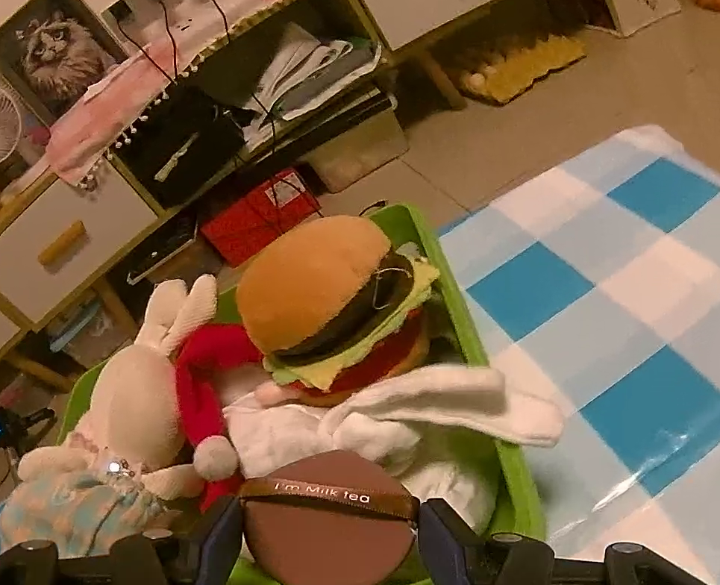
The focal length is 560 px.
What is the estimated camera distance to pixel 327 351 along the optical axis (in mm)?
210

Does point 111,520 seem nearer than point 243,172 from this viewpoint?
Yes

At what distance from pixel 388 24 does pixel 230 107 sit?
0.353 meters

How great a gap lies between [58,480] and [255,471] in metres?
0.088

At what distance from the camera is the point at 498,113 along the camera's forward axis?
111.3 centimetres

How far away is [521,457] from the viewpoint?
161 millimetres

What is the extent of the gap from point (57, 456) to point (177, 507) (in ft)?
0.210

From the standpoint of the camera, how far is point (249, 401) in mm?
233

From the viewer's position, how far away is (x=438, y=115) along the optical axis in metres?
1.220

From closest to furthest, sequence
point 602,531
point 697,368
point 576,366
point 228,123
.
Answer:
point 602,531, point 697,368, point 576,366, point 228,123

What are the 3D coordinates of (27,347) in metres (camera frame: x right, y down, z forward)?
(-0.767, 0.103, 1.120)

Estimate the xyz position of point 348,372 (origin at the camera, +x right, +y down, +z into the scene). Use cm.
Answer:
(-0.4, 3.0, 20.4)

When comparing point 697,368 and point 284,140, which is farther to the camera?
point 284,140

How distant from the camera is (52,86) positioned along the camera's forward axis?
1.076 m

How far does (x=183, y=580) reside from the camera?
86 millimetres

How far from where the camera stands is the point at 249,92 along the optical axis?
3.530 ft

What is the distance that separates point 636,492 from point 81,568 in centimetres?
19.8

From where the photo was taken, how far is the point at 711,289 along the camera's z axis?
0.784 ft

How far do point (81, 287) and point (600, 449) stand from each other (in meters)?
1.082

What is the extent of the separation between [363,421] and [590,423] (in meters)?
0.109

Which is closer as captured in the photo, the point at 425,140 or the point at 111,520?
the point at 111,520

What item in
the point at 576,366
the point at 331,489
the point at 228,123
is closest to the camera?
the point at 331,489

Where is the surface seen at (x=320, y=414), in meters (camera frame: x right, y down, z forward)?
(-0.015, 0.046, 0.205)
